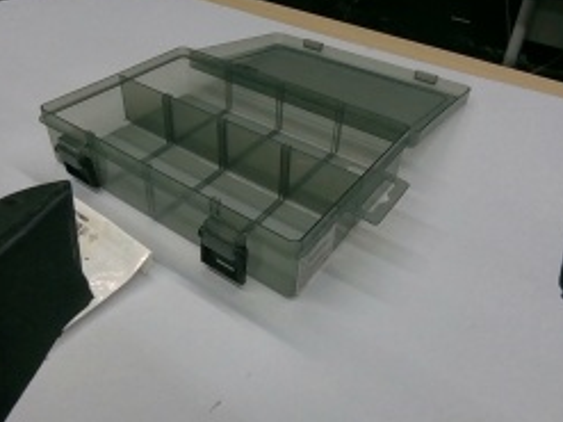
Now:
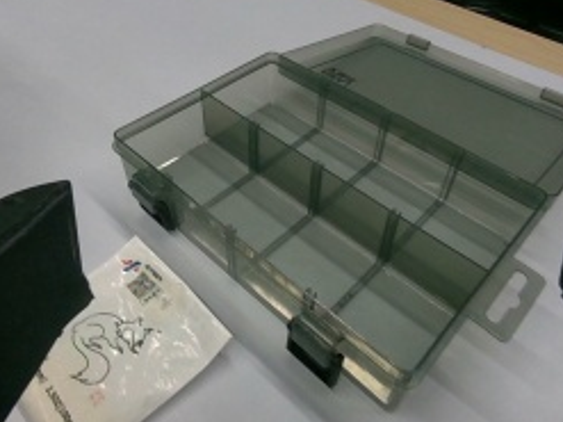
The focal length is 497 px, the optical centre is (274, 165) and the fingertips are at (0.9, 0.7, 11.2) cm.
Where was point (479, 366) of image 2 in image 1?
[365, 262]
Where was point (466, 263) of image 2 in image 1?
[343, 174]
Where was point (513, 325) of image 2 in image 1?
[383, 213]
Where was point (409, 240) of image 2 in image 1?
[305, 182]
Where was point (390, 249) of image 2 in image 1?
[288, 186]
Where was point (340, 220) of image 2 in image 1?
[247, 171]
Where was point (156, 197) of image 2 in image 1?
[80, 153]
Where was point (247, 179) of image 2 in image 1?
[165, 148]
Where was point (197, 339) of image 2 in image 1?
[121, 260]
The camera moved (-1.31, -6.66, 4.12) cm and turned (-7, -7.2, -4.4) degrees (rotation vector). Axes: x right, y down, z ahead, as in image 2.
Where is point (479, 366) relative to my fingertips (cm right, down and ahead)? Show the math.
Match in image 1: (365, 262)
Lens distortion: small
With the camera's turn undone = (365, 262) rotated by (7, 7.2, 4.4) degrees = (424, 211)
Disparity in y = 211 − 366 = -155 px
Pixels from centre = 211 − 165 = 46 px
Depth = (focal length × move down − pixels from centre × move ahead) ÷ disparity = (497 × (-6.66) − 46 × 4.12) ÷ (-155) = (-3310.02 − 189.52) ÷ (-155) = -3499.54 ÷ (-155) = 22.6 cm
Right of the camera = (x − centre x) × depth ÷ focal length = (479 − 274) × 22.6 ÷ 497 = 9.3 cm
Down from the camera = (y − centre y) × depth ÷ focal length = (366 − 165) × 22.6 ÷ 497 = 9.1 cm
From the fingertips = (right, down, depth) − fingertips = (9.3, 9.1, 22.6) − (0.9, 0.7, 11.2) = (8.4, 8.4, 11.4) cm
Between the fingers? no
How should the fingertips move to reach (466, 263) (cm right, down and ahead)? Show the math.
Match in image 1: (343, 174)
Lens distortion: small
With the camera's turn undone = (343, 174) rotated by (7, 7.2, 4.4) degrees = (410, 120)
Disparity in y = 120 − 263 = -143 px
Pixels from centre = 120 − 165 = -45 px
Depth = (focal length × move down − pixels from centre × move ahead) ÷ disparity = (497 × (-6.66) − (-45) × 4.12) ÷ (-143) = (-3310.02 − (-185.4)) ÷ (-143) = -3124.62 ÷ (-143) = 21.9 cm
Right of the camera = (x − centre x) × depth ÷ focal length = (466 − 274) × 21.9 ÷ 497 = 8.5 cm
Down from the camera = (y − centre y) × depth ÷ focal length = (263 − 165) × 21.9 ÷ 497 = 4.3 cm
From the fingertips = (right, down, depth) − fingertips = (8.5, 4.3, 21.9) − (0.9, 0.7, 11.2) = (7.6, 3.6, 10.7) cm
Between the fingers? no
